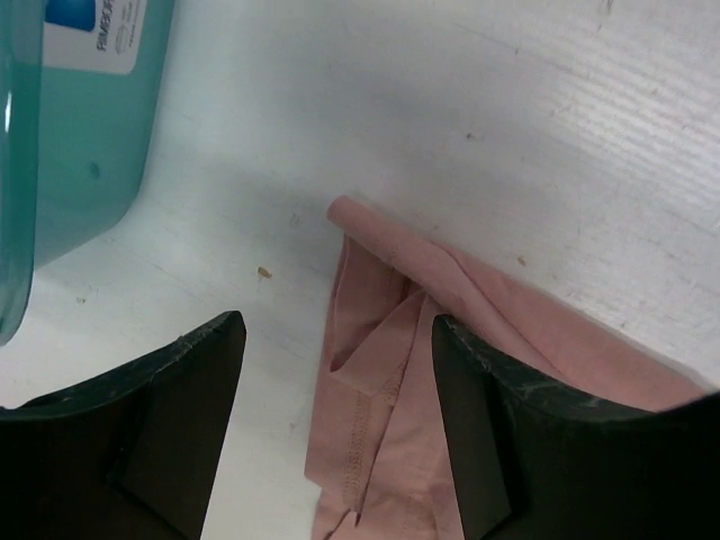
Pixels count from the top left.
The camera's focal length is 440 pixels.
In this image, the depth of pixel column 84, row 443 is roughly 6.4 cm.
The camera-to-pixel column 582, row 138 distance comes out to 13.9 cm.
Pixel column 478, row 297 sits 15.7 cm from the camera.
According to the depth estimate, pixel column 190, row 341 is 11.5 cm from the camera.
